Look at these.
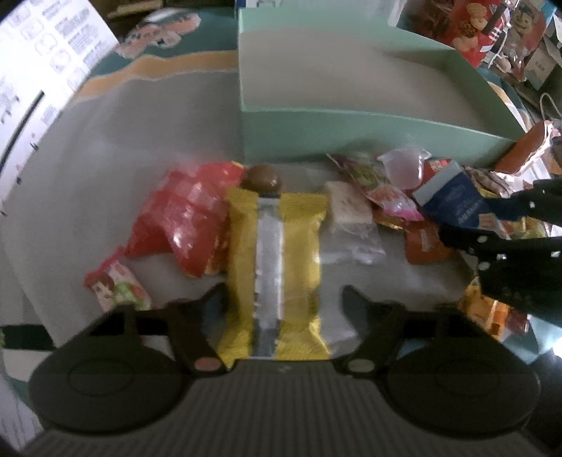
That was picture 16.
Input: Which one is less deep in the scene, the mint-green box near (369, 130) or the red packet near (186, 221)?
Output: the red packet
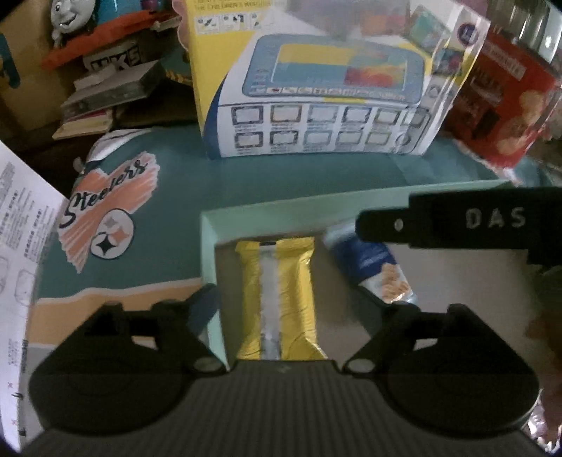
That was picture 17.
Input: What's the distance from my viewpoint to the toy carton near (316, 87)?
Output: 23.8 cm
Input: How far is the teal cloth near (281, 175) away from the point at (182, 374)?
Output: 26.3 cm
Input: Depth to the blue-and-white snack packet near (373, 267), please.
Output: 21.8 cm
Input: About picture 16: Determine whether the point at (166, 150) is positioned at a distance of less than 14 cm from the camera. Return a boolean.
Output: false
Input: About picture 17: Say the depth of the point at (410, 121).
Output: 28.5 cm
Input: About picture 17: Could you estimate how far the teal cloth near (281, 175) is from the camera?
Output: 29.8 cm
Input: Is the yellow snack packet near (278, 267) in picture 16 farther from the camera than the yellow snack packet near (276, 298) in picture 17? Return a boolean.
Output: false
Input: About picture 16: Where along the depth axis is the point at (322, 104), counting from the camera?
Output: 25.1 cm
